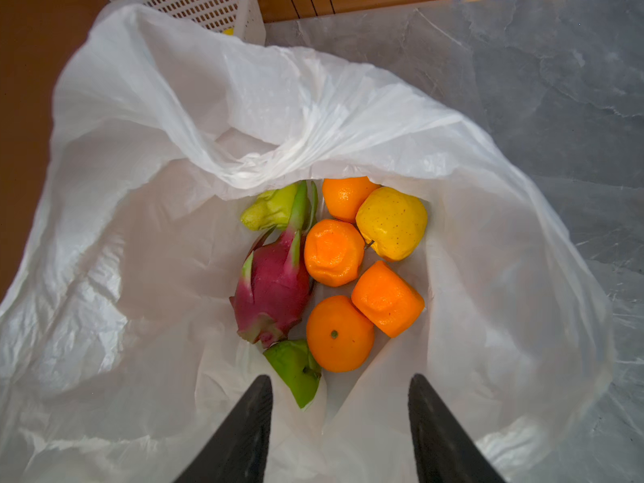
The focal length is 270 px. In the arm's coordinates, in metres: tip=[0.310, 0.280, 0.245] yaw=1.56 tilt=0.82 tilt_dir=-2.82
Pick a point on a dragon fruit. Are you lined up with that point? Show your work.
Dragon fruit: pixel (273, 288)
Spot straight below the gripper: (405, 342)
Gap right in the image ≈ -0.127 m
Gap up in the image ≈ 0.054 m
Image right, in the arm's axes = (cos(yaw), sin(yaw)) = (cos(1.56), sin(1.56)) = (0.011, 1.000)
Image up, in the arm's axes = (-sin(yaw), cos(yaw)) = (-1.000, 0.011)
Move = gap right × image right + gap up × image up = -0.127 × (0.011, 1.000) + 0.054 × (-1.000, 0.011) = (-0.055, -0.126) m
Target = tip + move = (0.310, 0.280) + (-0.055, -0.126) = (0.255, 0.154) m
Distance to move = √((-0.055)² + (-0.126)²) = 0.137 m
Lined up (within 0.02 m)? 0.137 ≥ 0.02, so no
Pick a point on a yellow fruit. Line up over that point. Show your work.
Yellow fruit: pixel (392, 222)
Spot straight below the gripper: (405, 342)
Gap right in the image ≈ 0.001 m
Gap up in the image ≈ 0.112 m
Image right, in the arm's axes = (cos(yaw), sin(yaw)) = (cos(1.56), sin(1.56)) = (0.011, 1.000)
Image up, in the arm's axes = (-sin(yaw), cos(yaw)) = (-1.000, 0.011)
Move = gap right × image right + gap up × image up = 0.001 × (0.011, 1.000) + 0.112 × (-1.000, 0.011) = (-0.112, 0.002) m
Target = tip + move = (0.310, 0.280) + (-0.112, 0.002) = (0.198, 0.282) m
Distance to move = √((-0.112)² + 0.002²) = 0.112 m
Lined up already (within 0.02 m)? 0.112 ≥ 0.02, so no
